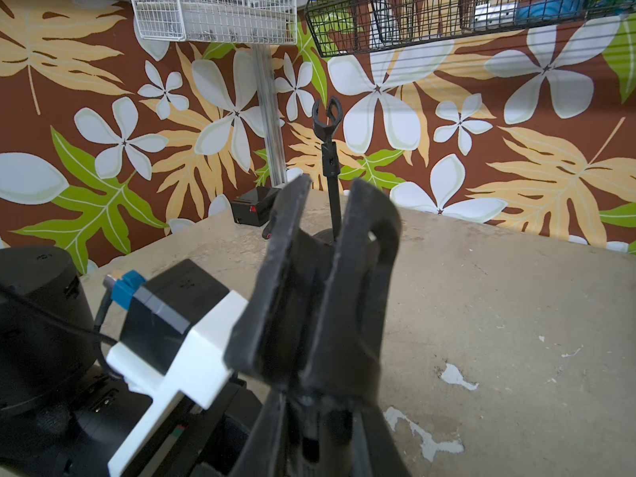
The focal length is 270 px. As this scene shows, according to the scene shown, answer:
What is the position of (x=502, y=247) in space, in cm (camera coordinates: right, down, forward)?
(29.3, 1.3, 42.9)

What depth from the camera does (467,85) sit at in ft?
1.520

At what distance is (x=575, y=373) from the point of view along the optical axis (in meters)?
0.252

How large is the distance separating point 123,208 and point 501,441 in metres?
0.659

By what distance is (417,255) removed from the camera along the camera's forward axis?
428 millimetres

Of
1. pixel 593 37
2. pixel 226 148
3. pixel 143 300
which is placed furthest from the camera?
pixel 226 148

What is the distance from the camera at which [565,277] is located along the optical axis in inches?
14.14

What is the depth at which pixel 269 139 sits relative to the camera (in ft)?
2.536

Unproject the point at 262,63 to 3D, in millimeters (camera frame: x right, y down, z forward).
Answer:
(-143, -419, 684)

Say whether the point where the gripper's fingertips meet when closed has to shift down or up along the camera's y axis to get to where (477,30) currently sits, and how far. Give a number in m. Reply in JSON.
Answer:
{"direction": "up", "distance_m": 0.282}

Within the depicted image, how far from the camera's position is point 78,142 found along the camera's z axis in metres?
0.458

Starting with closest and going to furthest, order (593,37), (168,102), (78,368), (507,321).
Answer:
(78,368)
(507,321)
(593,37)
(168,102)

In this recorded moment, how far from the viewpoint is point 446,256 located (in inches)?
16.60

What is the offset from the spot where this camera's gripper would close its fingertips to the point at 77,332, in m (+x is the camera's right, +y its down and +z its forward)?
(-0.123, -0.006, 0.040)

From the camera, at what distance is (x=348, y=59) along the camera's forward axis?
1.871 ft

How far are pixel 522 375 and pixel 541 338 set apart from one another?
2.27 inches

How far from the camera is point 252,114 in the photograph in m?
0.724

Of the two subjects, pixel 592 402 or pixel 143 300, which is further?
pixel 592 402

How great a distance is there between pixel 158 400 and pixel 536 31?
0.578 meters

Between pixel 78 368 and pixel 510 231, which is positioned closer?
pixel 78 368

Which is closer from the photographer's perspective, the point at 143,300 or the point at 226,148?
the point at 143,300

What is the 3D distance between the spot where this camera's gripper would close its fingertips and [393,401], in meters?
0.186

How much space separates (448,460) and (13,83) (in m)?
0.682

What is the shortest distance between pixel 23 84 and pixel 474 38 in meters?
0.697

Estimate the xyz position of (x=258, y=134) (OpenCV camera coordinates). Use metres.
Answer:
(-0.167, -0.273, 0.755)

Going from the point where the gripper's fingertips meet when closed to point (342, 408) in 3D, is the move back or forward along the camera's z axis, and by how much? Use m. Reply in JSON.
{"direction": "back", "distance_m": 0.029}

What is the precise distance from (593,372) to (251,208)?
52.2cm
